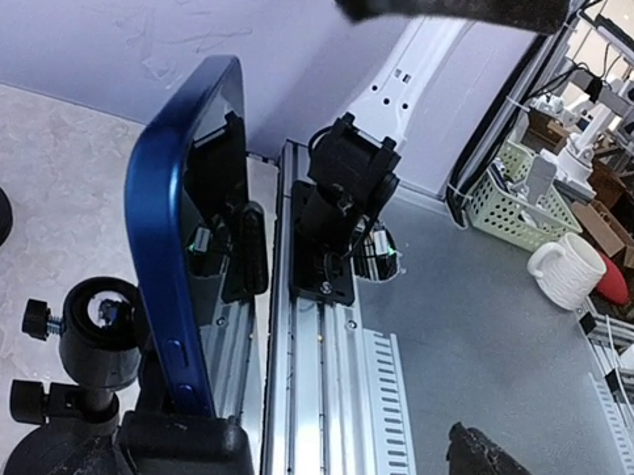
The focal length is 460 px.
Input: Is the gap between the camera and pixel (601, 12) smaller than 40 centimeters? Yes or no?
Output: no
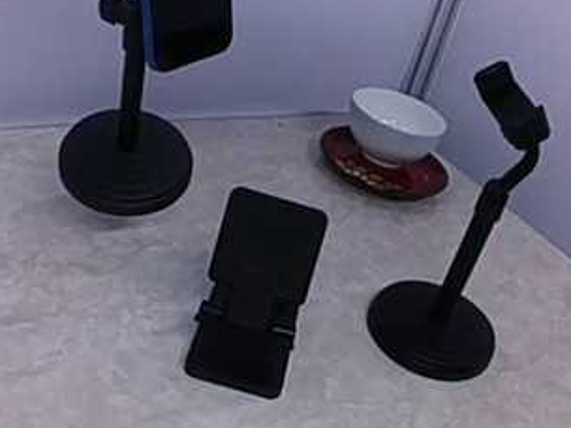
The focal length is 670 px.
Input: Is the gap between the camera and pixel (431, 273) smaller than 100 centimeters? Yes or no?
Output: yes
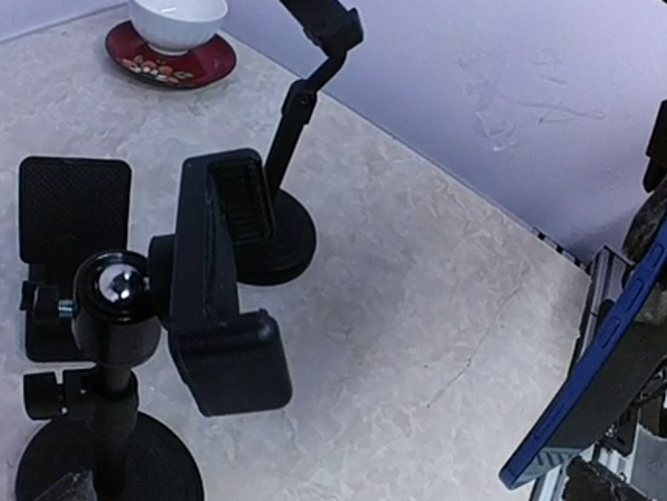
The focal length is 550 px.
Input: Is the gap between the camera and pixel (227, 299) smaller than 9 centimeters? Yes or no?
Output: no
